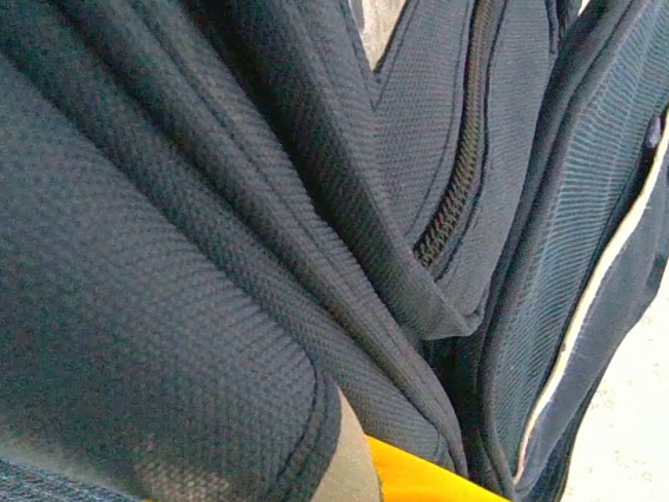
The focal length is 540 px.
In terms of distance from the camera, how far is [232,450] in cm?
5.5

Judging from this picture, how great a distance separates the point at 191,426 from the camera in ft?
0.175

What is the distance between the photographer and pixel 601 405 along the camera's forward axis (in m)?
0.652

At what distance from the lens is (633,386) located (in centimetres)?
64.5

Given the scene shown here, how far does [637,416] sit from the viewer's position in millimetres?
632

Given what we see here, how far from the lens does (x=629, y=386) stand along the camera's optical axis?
2.124 feet

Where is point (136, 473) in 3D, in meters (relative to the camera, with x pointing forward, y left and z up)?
(0.053, 0.020, -0.022)

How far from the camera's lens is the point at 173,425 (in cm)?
5.3

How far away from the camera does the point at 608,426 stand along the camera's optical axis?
641 millimetres

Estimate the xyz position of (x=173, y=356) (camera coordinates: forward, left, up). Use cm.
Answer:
(5.3, 1.6, -1.0)

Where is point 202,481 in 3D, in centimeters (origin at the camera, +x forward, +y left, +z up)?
(5.4, 1.3, -2.4)

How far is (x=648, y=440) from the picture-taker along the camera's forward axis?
2.032ft
